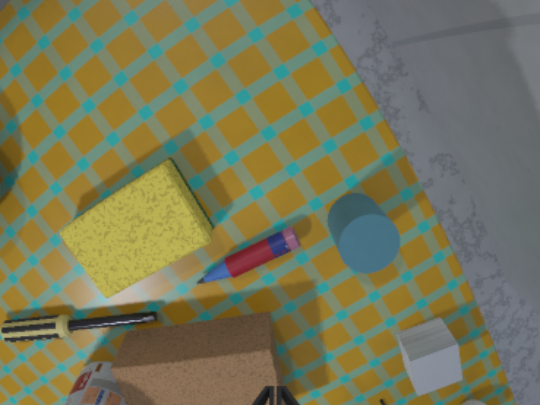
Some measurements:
Looking down the gripper's axis, how far ahead of the tips is the cylinder seen at (363,233) (centimetres)? Format: JSON

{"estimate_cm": 14.3}

Could you work out how far sideways the hand must move to line up with the screwdriver seen at (65,325) (centimetres)? Format: JSON Use signs: + is left.

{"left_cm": 18.1}

Whether the marker seen at (255,255) is to the gripper's right. Format: JSON

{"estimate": false}

left/right distance from the fingertips to the cube seen at (430,356)
(in centimetres) Format: JSON Count left as positive.

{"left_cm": -12.7}

